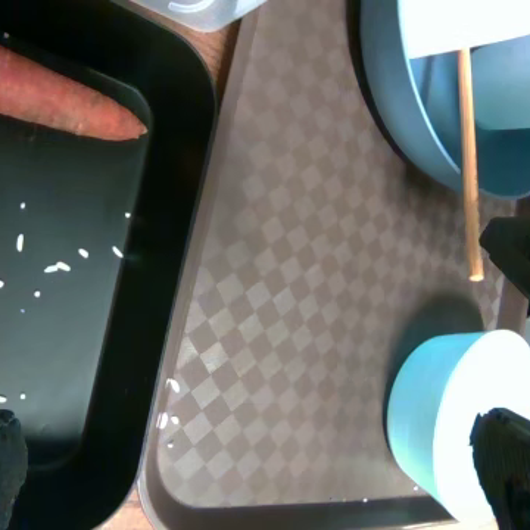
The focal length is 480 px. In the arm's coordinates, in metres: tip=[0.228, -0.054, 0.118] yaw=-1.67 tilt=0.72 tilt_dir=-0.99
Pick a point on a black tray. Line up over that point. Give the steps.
Black tray: at (41, 354)
Spot straight below the gripper: (75, 340)
Gap right in the image ≈ -0.013 m
Gap up in the image ≈ -0.004 m
Image right, in the arm's axes = (cos(yaw), sin(yaw)) = (cos(-1.67), sin(-1.67)) = (-0.099, -0.995)
Image up, in the arm's axes = (-sin(yaw), cos(yaw)) = (0.995, -0.099)
Move = gap right × image right + gap up × image up = -0.013 × (-0.099, -0.995) + (-0.004) × (0.995, -0.099) = (-0.003, 0.013) m
Target = tip + move = (0.228, -0.054) + (-0.003, 0.013) = (0.225, -0.041) m
Distance to move = √((-0.003)² + 0.013²) = 0.013 m
Lined up already (within 0.02 m)? 0.013 < 0.02, so yes
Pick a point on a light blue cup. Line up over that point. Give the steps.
Light blue cup: at (467, 374)
Spot straight below the gripper: (75, 340)
Gap right in the image ≈ 0.207 m
Gap up in the image ≈ -0.032 m
Image right, in the arm's axes = (cos(yaw), sin(yaw)) = (cos(-1.67), sin(-1.67)) = (-0.099, -0.995)
Image up, in the arm's axes = (-sin(yaw), cos(yaw)) = (0.995, -0.099)
Move = gap right × image right + gap up × image up = 0.207 × (-0.099, -0.995) + (-0.032) × (0.995, -0.099) = (-0.052, -0.203) m
Target = tip + move = (0.228, -0.054) + (-0.052, -0.203) = (0.176, -0.257) m
Distance to move = √((-0.052)² + (-0.203)²) = 0.210 m
Lined up already (within 0.02 m)? 0.210 ≥ 0.02, so no
